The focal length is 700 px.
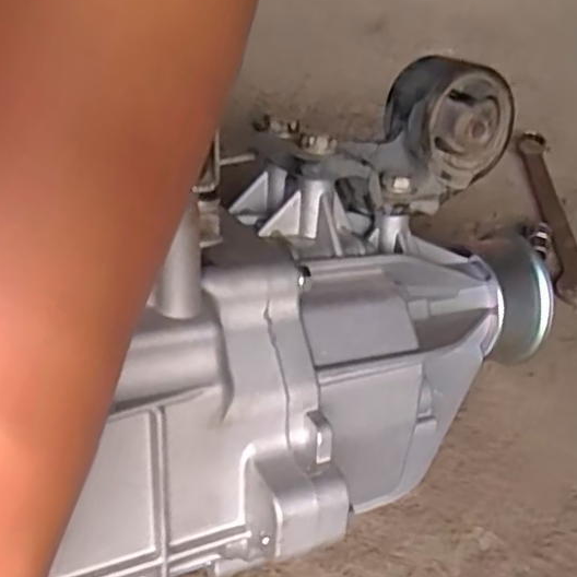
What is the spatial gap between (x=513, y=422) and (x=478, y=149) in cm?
18.2

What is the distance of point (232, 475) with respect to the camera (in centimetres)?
29.6

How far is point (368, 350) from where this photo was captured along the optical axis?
32.2 cm

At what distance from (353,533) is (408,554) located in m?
0.034

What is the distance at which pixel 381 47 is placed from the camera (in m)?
1.012

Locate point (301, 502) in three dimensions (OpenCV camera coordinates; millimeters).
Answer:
(6, 86, 278)

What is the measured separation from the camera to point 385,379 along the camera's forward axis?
0.319m

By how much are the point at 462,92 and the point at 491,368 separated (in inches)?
7.90

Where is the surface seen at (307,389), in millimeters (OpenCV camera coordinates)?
(9, 44, 301)

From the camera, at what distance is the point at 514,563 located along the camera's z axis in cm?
36.6

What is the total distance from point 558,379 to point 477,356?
78mm

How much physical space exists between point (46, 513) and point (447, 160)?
293mm

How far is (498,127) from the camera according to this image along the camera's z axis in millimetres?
394

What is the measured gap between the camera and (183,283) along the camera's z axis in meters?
0.271

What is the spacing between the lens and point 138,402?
0.856 feet

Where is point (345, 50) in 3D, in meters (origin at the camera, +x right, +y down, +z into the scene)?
(0.085, -0.332, 1.012)

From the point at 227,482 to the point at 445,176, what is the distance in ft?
0.678

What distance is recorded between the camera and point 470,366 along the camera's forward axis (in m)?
0.443
